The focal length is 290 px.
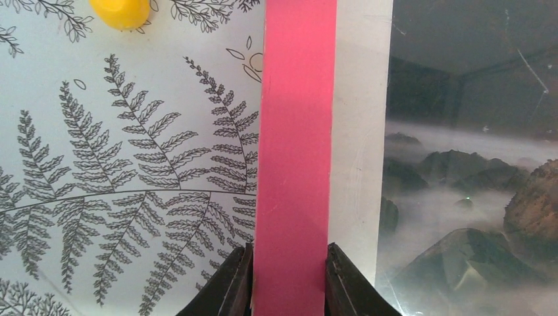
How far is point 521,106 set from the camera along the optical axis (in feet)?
0.37

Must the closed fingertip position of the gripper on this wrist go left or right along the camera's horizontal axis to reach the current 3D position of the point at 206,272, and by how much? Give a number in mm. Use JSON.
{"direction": "left", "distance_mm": 30}

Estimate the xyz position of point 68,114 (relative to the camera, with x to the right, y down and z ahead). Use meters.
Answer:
(-0.079, -0.016, 0.105)

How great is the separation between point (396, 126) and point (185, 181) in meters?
0.08

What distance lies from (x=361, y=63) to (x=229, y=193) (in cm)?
7.2

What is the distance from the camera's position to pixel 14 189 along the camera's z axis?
0.10m

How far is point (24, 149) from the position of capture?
10.4cm

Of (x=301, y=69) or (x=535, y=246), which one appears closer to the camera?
(x=301, y=69)

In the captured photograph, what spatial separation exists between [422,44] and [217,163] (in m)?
0.09

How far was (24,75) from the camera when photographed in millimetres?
104

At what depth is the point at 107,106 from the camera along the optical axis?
0.348ft

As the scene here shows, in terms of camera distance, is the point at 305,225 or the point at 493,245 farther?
the point at 493,245

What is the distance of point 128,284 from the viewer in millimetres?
106

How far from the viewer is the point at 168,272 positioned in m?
0.11

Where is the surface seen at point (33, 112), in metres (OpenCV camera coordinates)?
(-0.092, -0.016, 0.105)

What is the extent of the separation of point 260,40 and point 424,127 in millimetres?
72

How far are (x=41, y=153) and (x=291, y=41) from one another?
10.0 centimetres

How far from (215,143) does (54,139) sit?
0.06 meters

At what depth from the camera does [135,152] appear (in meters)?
0.11

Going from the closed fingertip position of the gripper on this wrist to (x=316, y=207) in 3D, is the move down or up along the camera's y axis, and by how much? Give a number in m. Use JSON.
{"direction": "up", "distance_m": 0.020}

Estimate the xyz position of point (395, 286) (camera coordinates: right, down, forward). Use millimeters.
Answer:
(44, 50, 109)

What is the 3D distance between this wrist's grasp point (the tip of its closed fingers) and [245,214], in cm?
2.4

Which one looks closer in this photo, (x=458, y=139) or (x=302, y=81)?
(x=302, y=81)

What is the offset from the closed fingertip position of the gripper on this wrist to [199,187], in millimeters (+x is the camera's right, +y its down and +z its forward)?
(-33, -23, 13)

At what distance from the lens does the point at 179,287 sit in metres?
0.11
